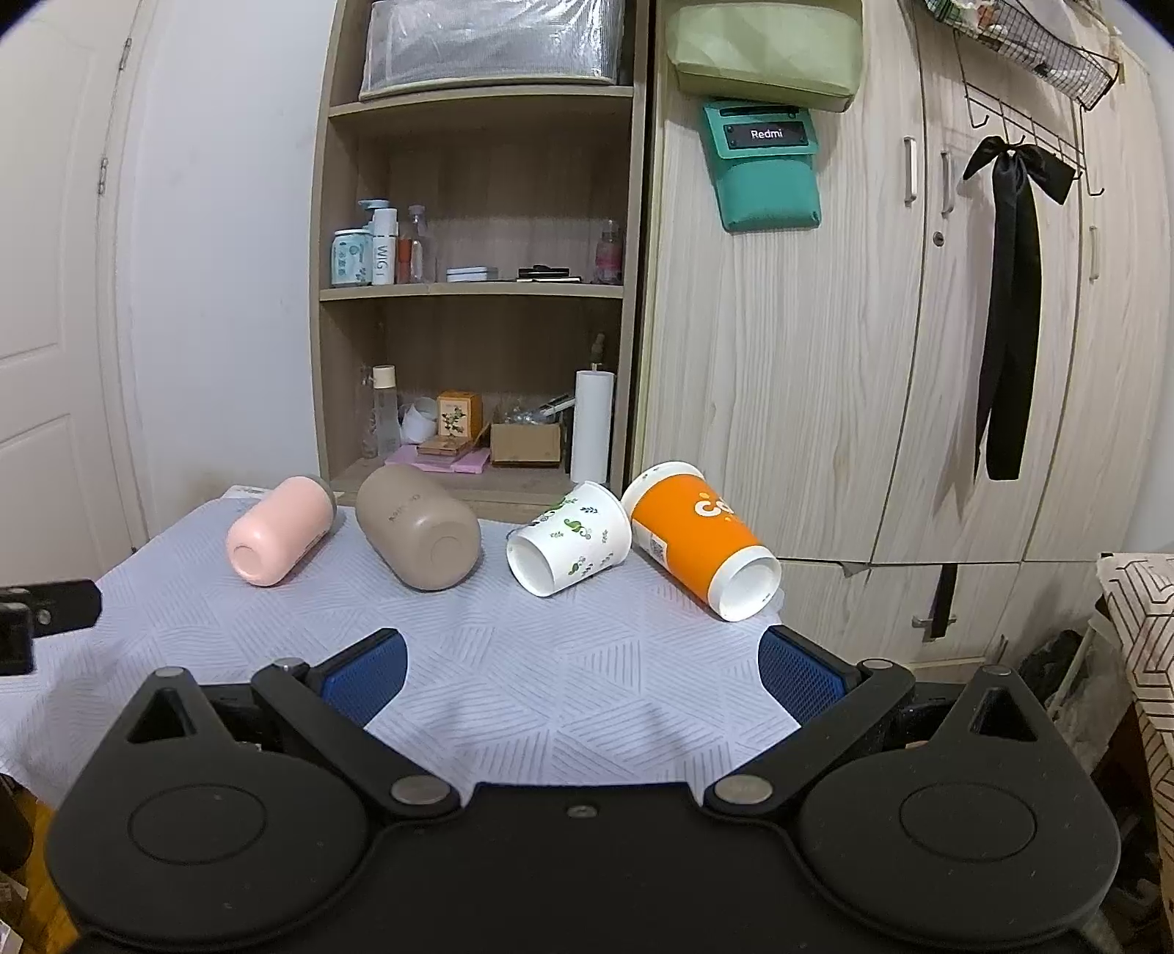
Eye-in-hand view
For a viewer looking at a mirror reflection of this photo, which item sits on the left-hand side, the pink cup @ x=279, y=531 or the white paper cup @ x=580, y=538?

the white paper cup

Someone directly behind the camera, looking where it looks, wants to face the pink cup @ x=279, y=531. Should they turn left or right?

left

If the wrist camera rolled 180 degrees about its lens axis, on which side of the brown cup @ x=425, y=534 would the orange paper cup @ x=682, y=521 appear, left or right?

left

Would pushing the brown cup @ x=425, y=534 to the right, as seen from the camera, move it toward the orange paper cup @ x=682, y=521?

yes

